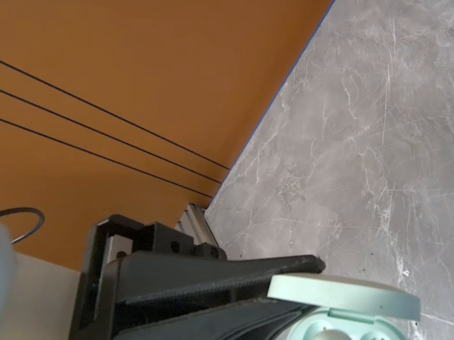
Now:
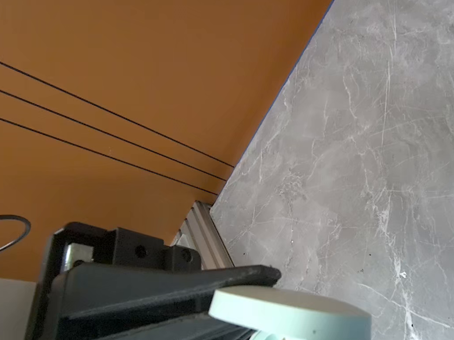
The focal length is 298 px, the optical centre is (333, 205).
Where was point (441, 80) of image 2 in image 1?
[441, 81]
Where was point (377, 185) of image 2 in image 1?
[378, 184]
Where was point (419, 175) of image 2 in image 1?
[420, 174]
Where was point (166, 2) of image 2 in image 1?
[164, 1]
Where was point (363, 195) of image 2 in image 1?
[363, 194]
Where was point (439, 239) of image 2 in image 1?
[442, 237]
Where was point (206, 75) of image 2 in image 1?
[203, 75]
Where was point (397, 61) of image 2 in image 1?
[397, 63]
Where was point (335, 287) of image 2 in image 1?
hidden
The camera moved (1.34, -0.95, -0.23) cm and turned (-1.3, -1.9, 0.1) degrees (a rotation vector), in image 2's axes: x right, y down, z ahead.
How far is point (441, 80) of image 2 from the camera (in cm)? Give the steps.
In image 1: (441, 81)
Lens distortion: small, but non-square pixels can throw off triangulation
Estimated depth ≈ 35.7 cm
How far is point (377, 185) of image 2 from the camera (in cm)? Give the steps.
In image 1: (378, 184)
Lens distortion: small
Without the rotation = (378, 184) rotated by (1.3, 1.9, -0.1) degrees = (388, 177)
Parallax in x = 388 - 377 = 11 px
Pixels from centre = 388 - 333 = 55 px
Depth = (focal length × move right - pixels from centre × move ahead) / parallax = (298 × 1.34 - 55 × (-0.23)) / 11 = (399.32 - (-12.65)) / 11 = 411.97 / 11 = 37.5 cm
